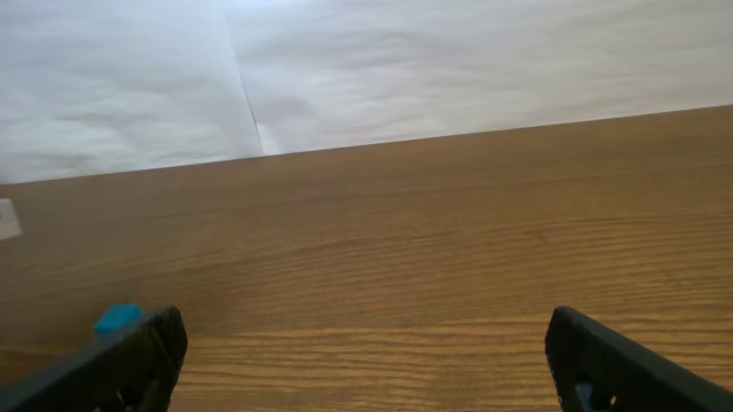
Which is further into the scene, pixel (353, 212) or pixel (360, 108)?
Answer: pixel (360, 108)
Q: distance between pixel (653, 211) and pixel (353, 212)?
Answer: approx. 13.0in
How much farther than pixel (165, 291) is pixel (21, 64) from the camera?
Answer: approx. 7.9in
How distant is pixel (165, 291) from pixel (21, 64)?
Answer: approx. 19.8in
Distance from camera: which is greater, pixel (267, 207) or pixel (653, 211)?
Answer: pixel (267, 207)
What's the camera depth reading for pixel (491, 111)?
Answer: approx. 23.6in
